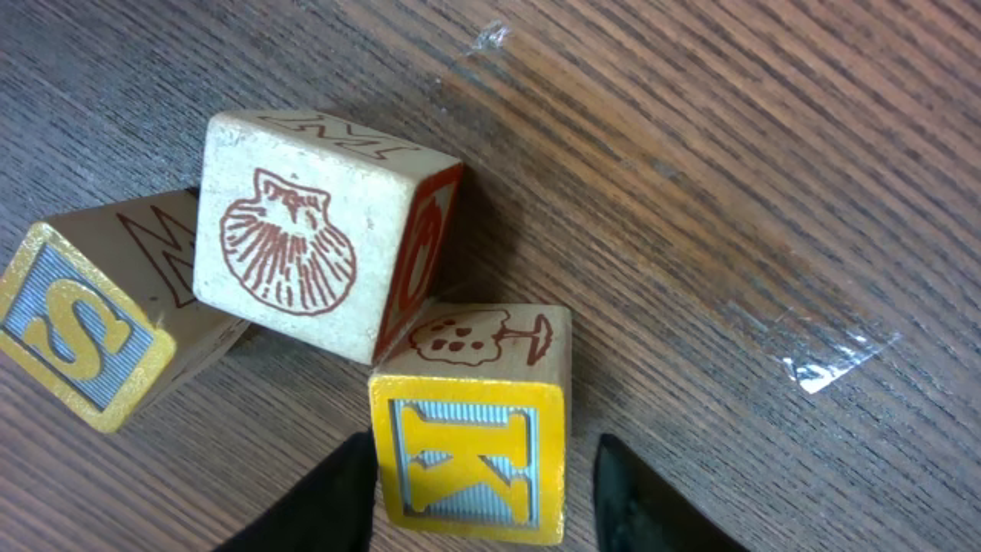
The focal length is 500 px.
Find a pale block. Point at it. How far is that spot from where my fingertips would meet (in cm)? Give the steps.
Where the fingertips would meet: at (484, 456), depth ≈ 9.5 cm
Pale block: at (471, 399), depth ≈ 7.1 cm
Ahead = object depth - fingertip depth = 7.1 - 9.5 = -2.4 cm
Right of the fingertips ≈ -0.2 cm
Down from the fingertips ≈ -1.7 cm
Distance = √(ahead² + right² + down²) = √((-2.4)² + (-0.2)² + (-1.7)²) = 2.9 cm
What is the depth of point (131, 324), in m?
0.08
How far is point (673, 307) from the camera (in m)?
0.09
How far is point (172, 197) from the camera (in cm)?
9.9
